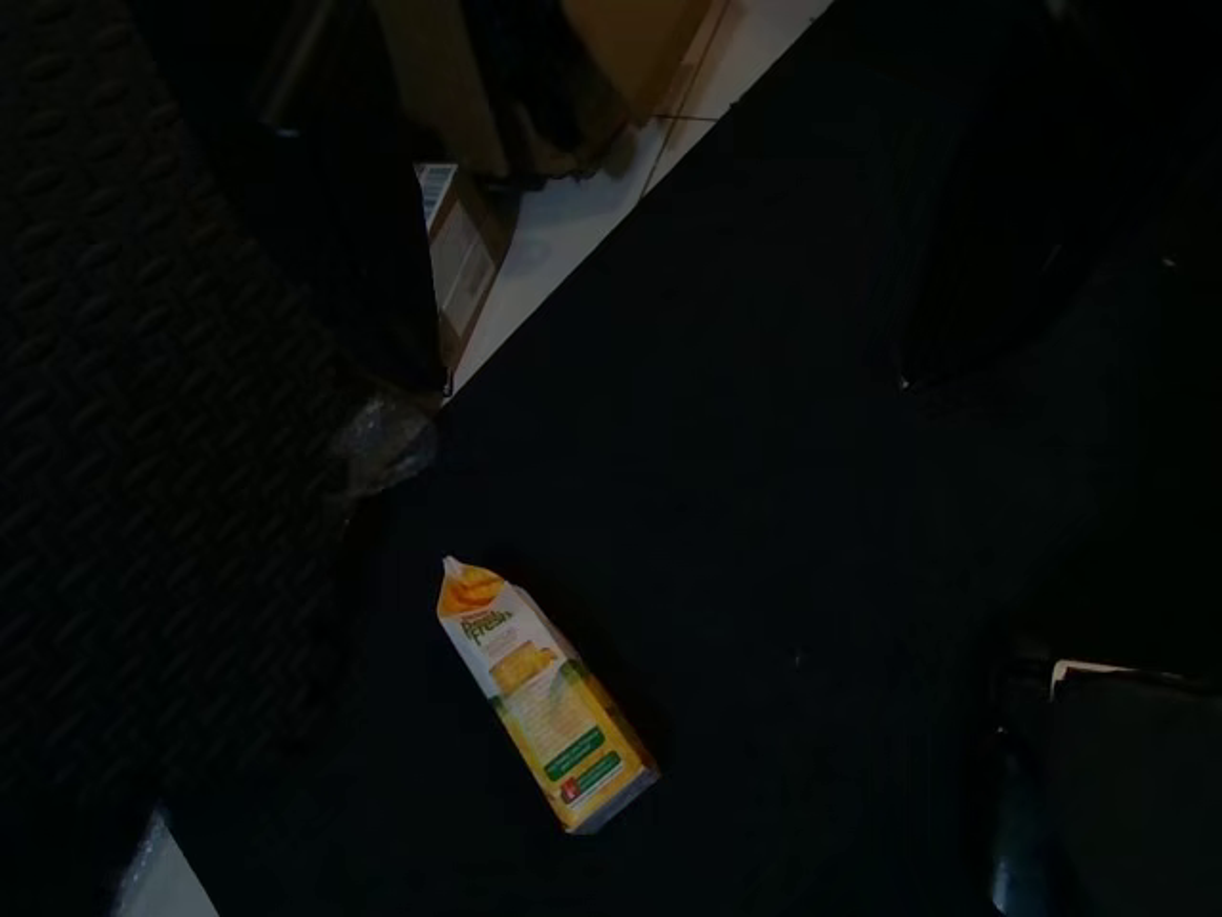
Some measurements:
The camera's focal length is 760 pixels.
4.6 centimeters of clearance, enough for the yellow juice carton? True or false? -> False
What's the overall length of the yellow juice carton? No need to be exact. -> 22 centimeters
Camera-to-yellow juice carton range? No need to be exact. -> 52 centimeters
